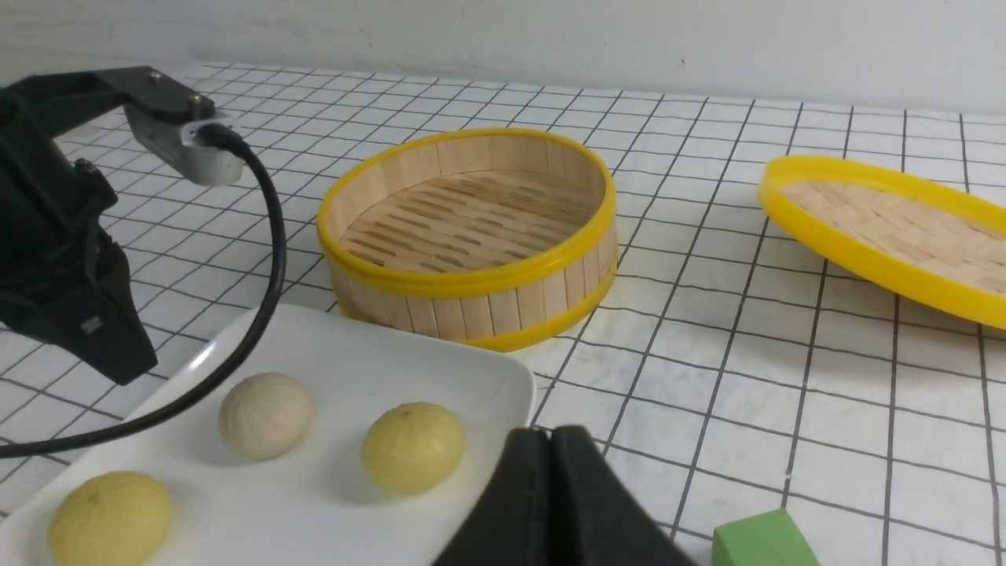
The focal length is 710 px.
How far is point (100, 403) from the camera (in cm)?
49.8
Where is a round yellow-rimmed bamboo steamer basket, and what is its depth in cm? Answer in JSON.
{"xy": [472, 237], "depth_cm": 54.8}
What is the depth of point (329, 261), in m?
0.500
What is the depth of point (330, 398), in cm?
45.7
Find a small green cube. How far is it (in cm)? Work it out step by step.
Pixel: (762, 538)
Edges: (713, 537), (804, 537)
Apparent span = 804 − 713 = 91 px
Actual span ≈ 3.9 cm
Distance from the camera = focal length × actual span / apparent span = 710 × 3.9 / 91 = 30.4 cm
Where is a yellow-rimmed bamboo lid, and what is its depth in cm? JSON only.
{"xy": [888, 229], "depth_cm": 51.7}
